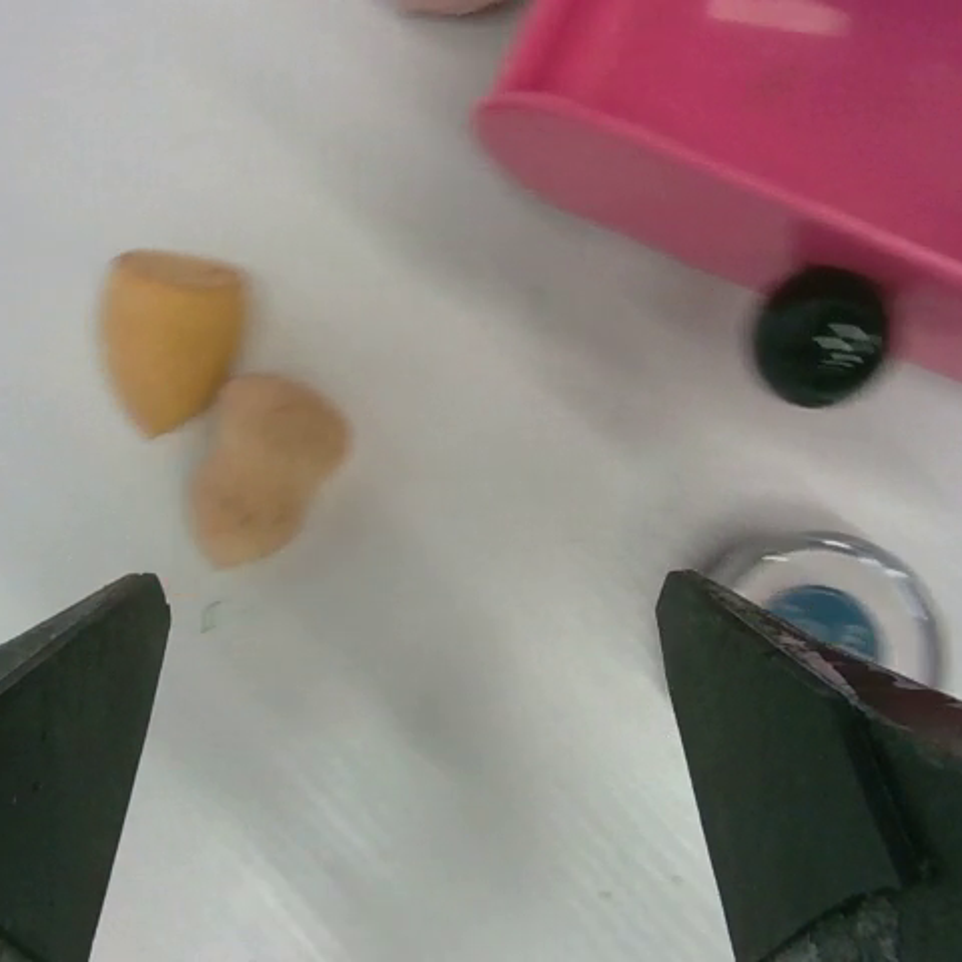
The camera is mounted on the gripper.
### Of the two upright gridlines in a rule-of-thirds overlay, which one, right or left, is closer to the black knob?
right

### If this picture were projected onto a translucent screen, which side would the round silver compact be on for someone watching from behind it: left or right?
left

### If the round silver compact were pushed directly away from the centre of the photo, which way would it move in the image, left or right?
right

